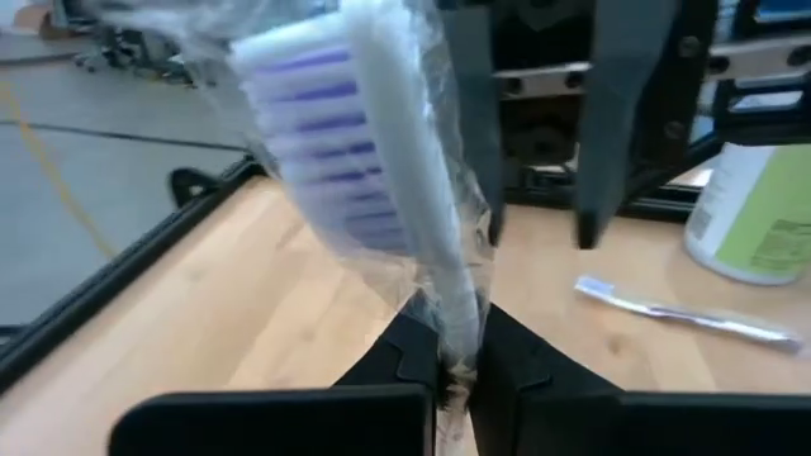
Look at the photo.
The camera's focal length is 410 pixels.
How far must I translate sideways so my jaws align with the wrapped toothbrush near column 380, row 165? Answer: Probably 0.6 in to the left.
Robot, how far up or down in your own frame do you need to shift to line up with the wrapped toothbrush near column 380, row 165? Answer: Just 1.7 in up.
